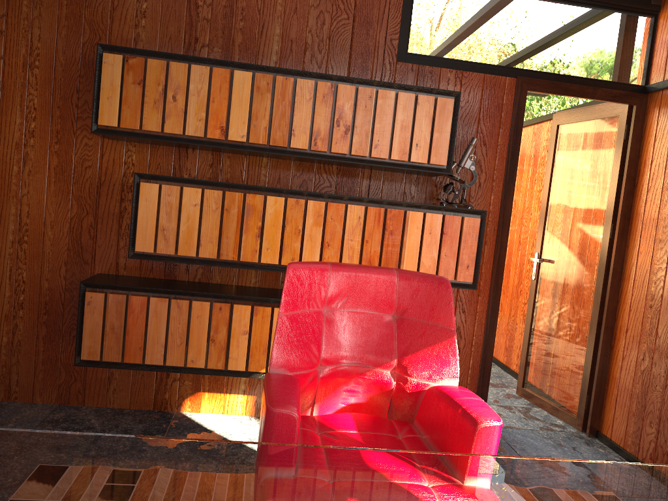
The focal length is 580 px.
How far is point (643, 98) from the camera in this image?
3.13m

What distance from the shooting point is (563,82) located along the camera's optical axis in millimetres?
3092

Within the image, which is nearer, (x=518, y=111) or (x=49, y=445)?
(x=49, y=445)

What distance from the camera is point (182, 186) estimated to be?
2.63 m

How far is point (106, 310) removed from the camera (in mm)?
2641

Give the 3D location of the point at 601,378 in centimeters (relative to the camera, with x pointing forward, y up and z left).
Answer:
(326, -72, -151)

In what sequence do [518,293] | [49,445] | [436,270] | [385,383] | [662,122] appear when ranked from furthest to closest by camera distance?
[518,293] > [662,122] > [436,270] > [385,383] > [49,445]

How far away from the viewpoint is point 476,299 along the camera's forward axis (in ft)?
10.3

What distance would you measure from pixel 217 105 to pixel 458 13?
137cm

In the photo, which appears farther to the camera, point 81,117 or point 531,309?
point 531,309

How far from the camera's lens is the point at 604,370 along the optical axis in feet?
10.7

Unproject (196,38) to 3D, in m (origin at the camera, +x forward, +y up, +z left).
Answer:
(2.85, 1.04, 0.68)

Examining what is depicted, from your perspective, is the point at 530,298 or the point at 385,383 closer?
the point at 385,383

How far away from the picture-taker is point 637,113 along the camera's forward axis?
314 cm

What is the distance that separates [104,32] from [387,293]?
1950mm

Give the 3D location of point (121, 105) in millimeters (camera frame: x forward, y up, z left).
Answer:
(2567, 644, 942)

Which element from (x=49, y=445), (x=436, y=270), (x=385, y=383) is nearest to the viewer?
(x=49, y=445)

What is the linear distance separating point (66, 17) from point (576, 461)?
2.84 m

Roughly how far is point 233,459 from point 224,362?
1.59 metres

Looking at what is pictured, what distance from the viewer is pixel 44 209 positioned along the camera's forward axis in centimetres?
285

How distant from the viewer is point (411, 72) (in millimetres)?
2987

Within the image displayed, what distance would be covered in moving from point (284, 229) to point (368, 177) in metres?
0.59

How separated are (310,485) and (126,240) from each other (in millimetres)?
2142
